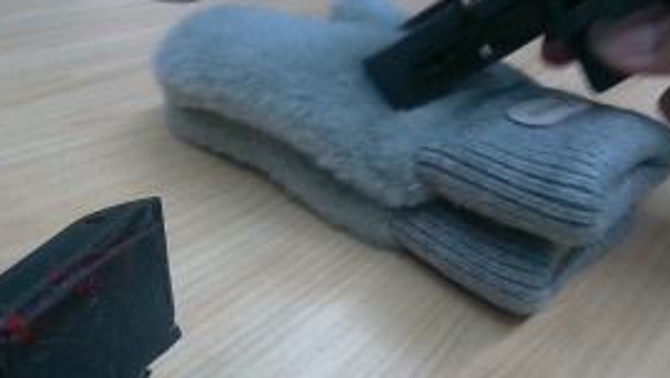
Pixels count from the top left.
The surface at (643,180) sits 17.9 centimeters from the camera.
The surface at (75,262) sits 7.2 centimeters from the camera.
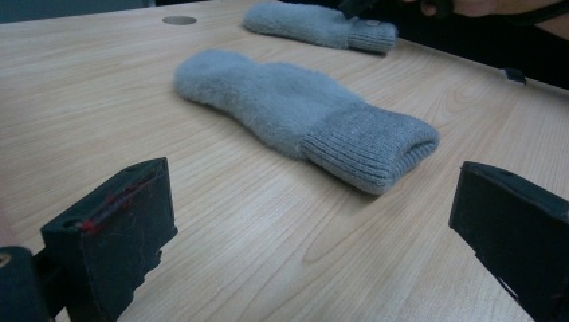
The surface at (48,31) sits 36.0 centimeters from the camera.
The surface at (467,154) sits 23.6 centimeters from the camera.
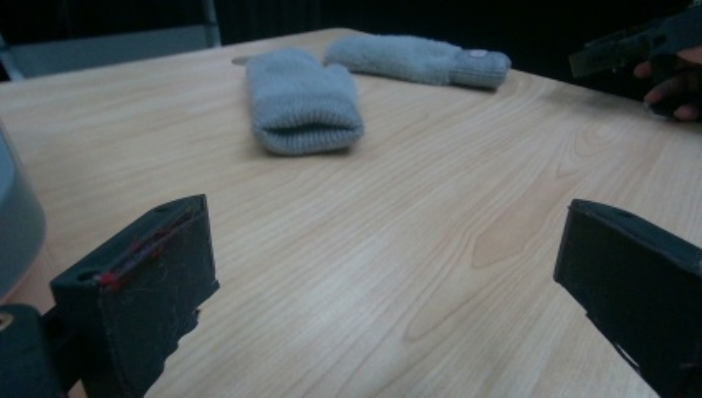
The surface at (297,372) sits 13.7 centimeters from the camera.
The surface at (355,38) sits 44.5 centimeters from the camera.
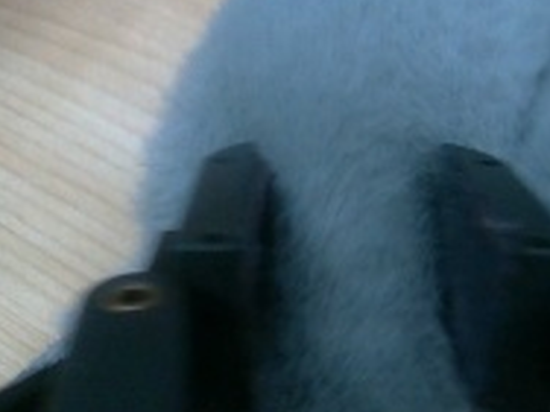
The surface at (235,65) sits 11.8 centimeters from the camera.
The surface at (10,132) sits 19.6 centimeters from the camera.
